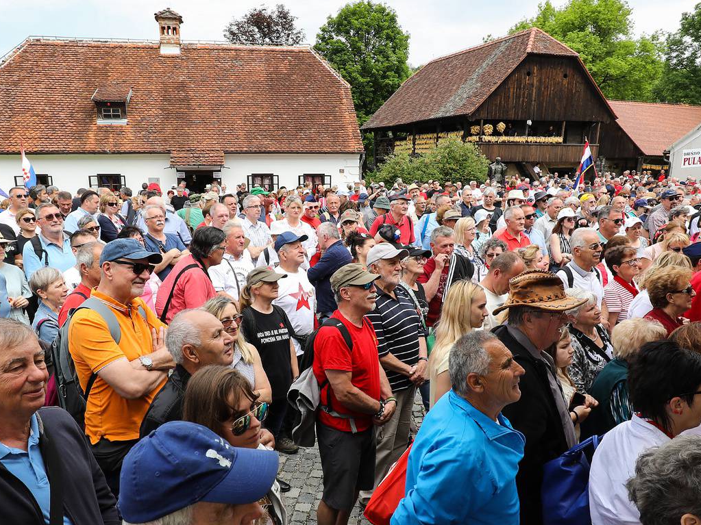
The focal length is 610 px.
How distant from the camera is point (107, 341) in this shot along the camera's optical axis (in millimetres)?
3403

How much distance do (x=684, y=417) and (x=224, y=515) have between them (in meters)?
2.26

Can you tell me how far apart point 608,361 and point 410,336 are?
4.90ft

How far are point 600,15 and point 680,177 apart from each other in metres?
25.0

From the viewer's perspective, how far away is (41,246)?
7.40 m

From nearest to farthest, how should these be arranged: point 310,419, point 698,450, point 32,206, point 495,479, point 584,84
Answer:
point 698,450 → point 495,479 → point 310,419 → point 32,206 → point 584,84

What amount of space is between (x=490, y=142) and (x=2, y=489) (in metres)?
35.8

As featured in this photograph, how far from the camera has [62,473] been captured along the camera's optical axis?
7.52 feet

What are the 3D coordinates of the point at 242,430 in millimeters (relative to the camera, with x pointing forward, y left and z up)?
(2728, 502, -785)

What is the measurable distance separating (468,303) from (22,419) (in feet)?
9.71

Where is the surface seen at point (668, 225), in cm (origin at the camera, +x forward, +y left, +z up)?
(936, -474, 51)

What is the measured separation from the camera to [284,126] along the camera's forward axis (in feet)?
101

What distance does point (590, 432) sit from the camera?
401 cm

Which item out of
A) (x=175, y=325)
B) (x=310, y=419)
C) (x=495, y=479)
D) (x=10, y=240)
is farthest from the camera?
(x=10, y=240)

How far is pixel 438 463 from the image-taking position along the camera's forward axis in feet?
8.43

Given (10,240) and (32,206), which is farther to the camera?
(32,206)

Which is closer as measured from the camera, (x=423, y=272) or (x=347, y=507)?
(x=347, y=507)

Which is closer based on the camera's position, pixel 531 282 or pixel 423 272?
pixel 531 282

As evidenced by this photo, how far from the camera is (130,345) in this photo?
3.65 m

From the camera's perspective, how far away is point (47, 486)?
2265 mm

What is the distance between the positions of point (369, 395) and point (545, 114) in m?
35.9

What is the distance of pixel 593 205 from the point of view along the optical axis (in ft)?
53.8

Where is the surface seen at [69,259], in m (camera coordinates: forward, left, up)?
(7.34, 3.44, 0.02)
